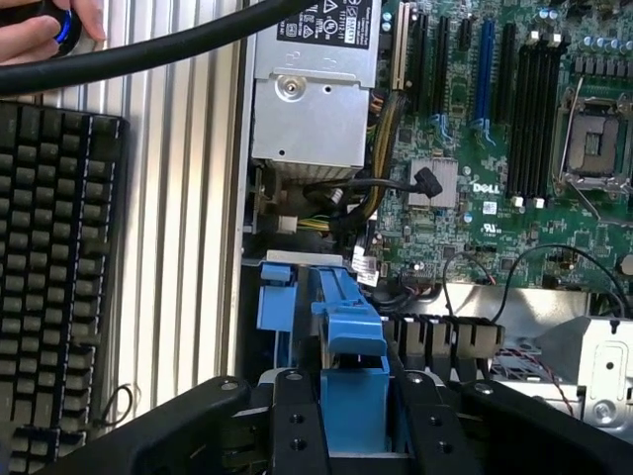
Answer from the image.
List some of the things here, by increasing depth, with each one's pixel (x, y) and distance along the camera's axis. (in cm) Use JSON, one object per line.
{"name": "silver power supply", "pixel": [316, 70], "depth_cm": 21.0}
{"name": "black keyboard", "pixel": [60, 189], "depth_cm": 33.7}
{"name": "green motherboard", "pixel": [504, 86], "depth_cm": 35.7}

